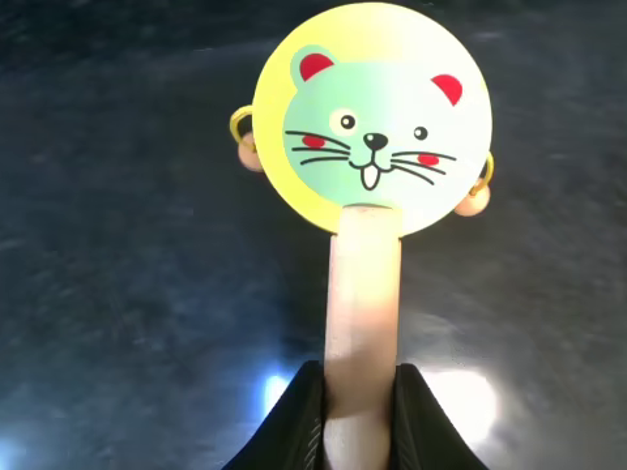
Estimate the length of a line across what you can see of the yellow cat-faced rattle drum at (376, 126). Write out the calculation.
Actual size ≈ 5.2 cm
Endpoints: (296, 28), (447, 213)
Apparent size = √((447 − 296)² + (213 − 28)²) = 239 px
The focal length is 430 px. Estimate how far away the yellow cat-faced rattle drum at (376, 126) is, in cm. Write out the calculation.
Distance = focal length × actual size / apparent size = 430 × 5.2 / 239 = 9.4 cm
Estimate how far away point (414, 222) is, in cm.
9.5
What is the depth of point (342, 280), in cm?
9.1
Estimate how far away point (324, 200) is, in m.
0.093
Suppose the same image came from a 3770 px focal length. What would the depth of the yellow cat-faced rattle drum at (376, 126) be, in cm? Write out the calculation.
Distance = focal length × actual size / apparent size = 3770 × 5.2 / 239 = 82.0 cm
